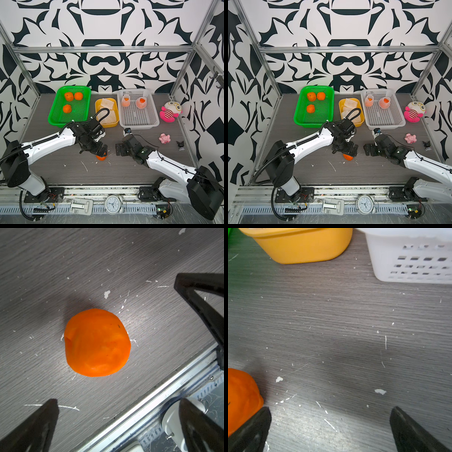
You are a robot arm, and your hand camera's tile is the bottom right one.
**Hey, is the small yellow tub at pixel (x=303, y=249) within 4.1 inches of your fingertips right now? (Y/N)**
N.

